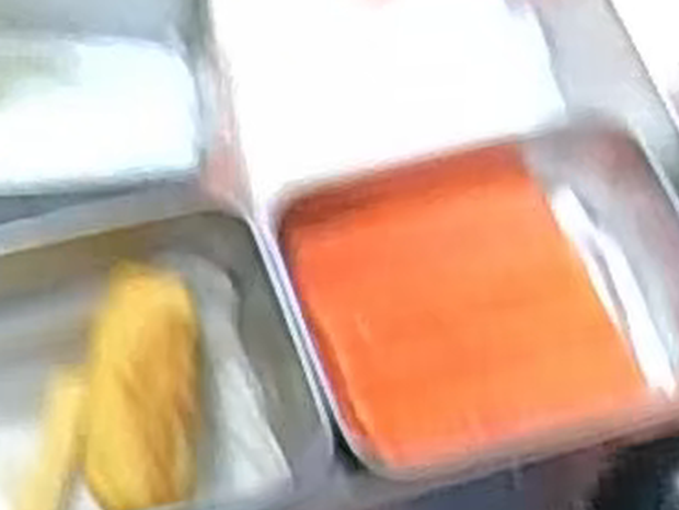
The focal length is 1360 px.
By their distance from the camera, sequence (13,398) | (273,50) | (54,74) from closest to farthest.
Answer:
(13,398), (54,74), (273,50)

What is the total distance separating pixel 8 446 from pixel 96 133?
0.136 metres

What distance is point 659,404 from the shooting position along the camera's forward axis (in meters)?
0.428

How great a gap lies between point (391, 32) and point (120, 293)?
0.193 metres

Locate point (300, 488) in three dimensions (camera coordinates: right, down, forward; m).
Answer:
(-0.011, 0.068, 0.392)

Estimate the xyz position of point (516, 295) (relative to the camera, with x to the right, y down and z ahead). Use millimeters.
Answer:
(59, 14, 458)

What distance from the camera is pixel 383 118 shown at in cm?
57.8

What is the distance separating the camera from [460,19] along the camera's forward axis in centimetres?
54.1

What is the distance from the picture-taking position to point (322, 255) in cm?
44.7

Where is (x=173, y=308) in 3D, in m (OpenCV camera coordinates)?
(-0.051, 0.016, 0.418)

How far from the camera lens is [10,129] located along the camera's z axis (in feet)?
1.704

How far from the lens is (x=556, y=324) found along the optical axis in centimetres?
45.5

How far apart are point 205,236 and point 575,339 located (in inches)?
4.99

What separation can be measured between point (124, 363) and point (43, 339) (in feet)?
0.207

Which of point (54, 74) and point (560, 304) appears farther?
point (54, 74)

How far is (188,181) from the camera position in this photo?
1.433 feet

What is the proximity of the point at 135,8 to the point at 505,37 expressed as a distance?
14.6 cm

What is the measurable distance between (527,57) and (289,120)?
0.106 metres

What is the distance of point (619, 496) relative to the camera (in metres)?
0.396

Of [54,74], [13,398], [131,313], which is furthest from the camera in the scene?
[54,74]

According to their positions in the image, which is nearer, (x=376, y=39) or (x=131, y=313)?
(x=131, y=313)

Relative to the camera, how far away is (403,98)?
0.569 metres

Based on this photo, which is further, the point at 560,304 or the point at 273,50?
the point at 273,50
